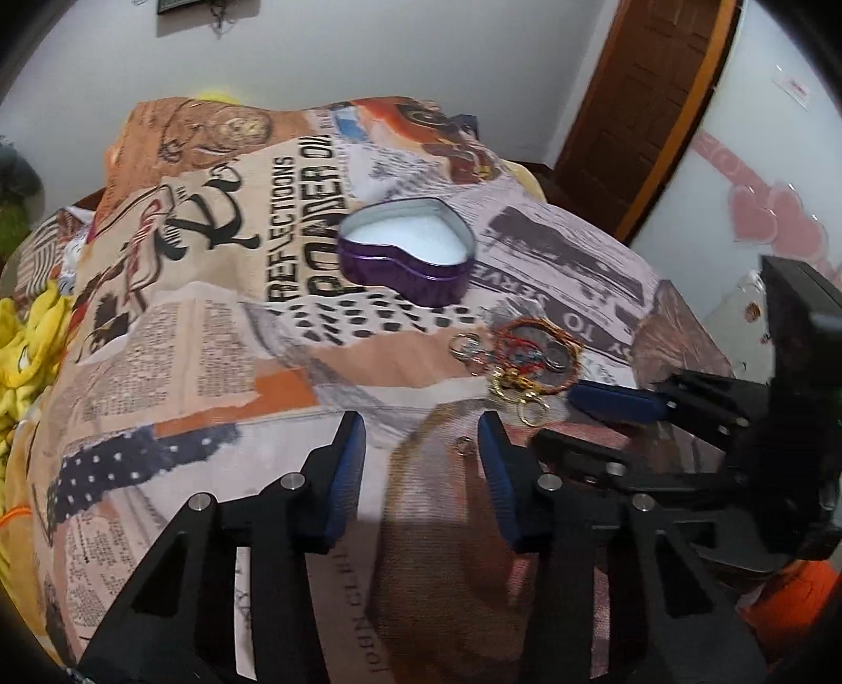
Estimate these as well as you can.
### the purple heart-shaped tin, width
Probably around 9.4 cm.

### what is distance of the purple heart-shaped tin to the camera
About 19.7 cm from the camera.

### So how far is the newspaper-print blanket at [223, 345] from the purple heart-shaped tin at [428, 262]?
Best guess: 12.7 cm.

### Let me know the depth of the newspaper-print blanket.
Approximately 13.9 cm.

